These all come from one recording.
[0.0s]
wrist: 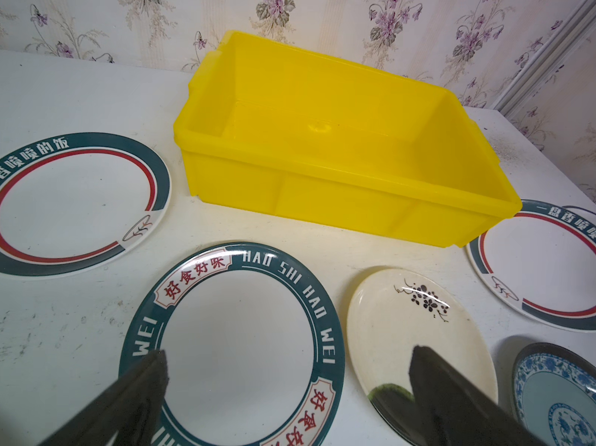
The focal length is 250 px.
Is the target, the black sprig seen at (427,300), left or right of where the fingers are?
right
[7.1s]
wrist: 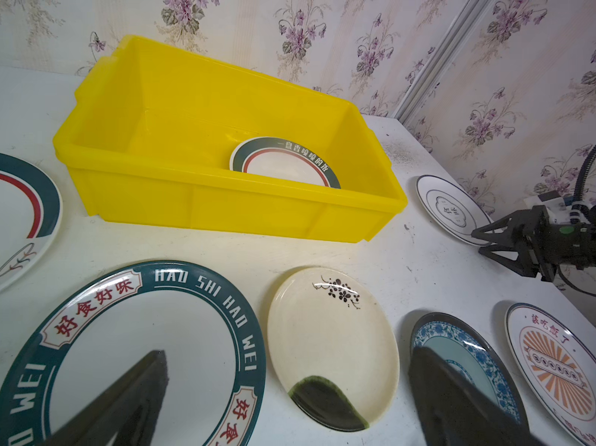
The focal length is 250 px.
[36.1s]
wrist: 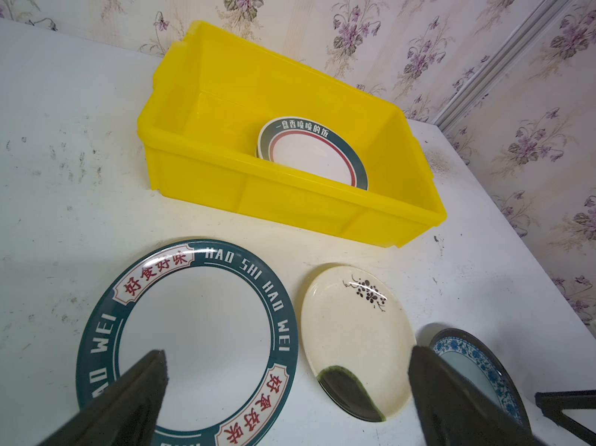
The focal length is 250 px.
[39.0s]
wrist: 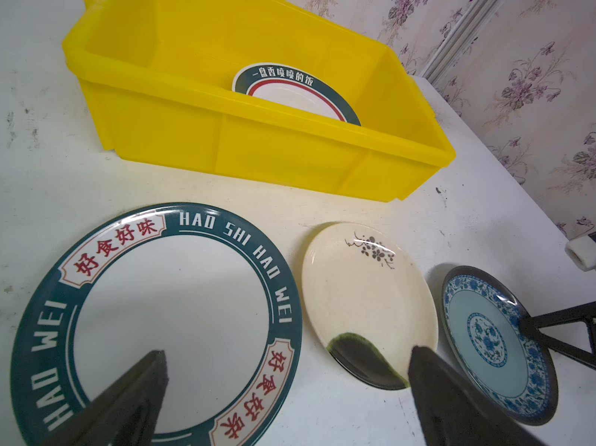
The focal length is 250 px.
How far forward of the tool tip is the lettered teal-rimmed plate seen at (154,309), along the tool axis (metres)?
0.079
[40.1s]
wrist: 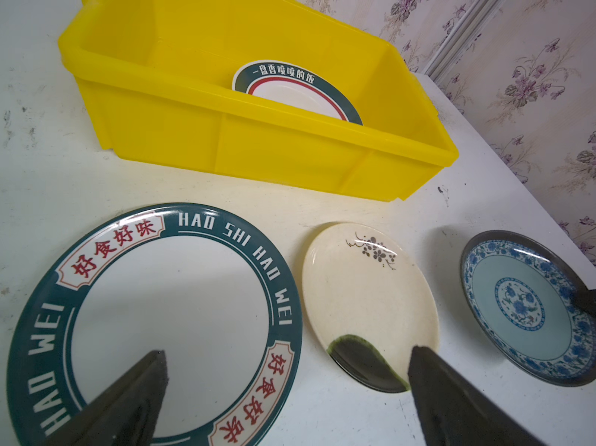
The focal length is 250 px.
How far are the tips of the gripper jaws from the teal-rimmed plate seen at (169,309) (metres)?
0.132
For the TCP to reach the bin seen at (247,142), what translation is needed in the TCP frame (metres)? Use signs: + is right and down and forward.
[-0.037, -0.043, 0.179]
